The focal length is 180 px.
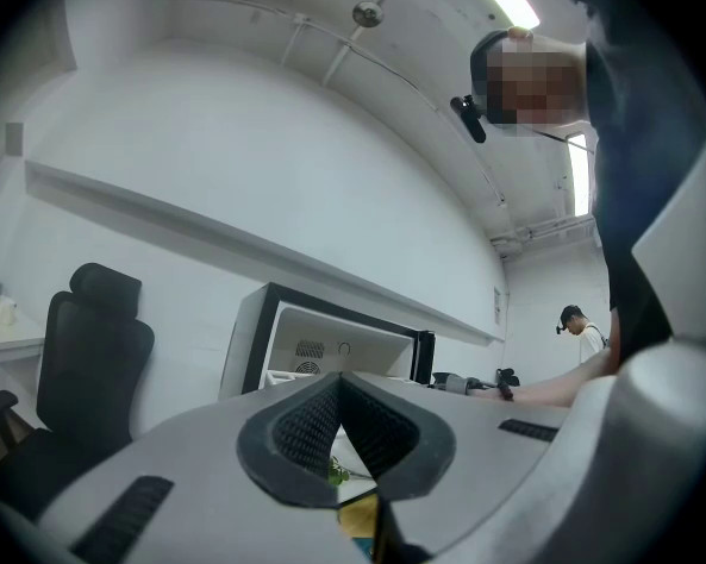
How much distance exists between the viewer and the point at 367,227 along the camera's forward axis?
107.9cm

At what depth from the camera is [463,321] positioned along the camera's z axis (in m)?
1.609

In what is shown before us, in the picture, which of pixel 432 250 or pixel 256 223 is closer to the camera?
pixel 256 223

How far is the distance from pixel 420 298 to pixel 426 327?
1.016 ft

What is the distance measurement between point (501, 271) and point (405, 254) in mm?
2833

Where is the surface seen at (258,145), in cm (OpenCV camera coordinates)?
(-49.6, -74.1, 75.9)

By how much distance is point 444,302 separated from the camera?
144.4 centimetres

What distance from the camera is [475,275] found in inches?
77.13

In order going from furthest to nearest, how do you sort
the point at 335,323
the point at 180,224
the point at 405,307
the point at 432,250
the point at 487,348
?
the point at 487,348 > the point at 432,250 > the point at 405,307 > the point at 180,224 > the point at 335,323

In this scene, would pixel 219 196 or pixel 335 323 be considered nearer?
pixel 335 323

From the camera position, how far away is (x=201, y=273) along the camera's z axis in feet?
2.121

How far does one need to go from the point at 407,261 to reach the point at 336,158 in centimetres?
84.5

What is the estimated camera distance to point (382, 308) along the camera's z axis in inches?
46.50

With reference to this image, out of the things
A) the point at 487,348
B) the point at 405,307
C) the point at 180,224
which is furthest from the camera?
the point at 487,348

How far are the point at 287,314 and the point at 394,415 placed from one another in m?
0.250

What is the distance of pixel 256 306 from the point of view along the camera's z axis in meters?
0.274

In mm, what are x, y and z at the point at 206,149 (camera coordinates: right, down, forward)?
(-706, -660, 602)

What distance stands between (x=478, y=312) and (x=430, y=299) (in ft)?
3.387

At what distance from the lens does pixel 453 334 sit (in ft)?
5.296

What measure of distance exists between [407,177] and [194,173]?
1563 millimetres

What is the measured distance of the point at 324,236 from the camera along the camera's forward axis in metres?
0.902

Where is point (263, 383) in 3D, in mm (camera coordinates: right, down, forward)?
(-127, 148, 221)
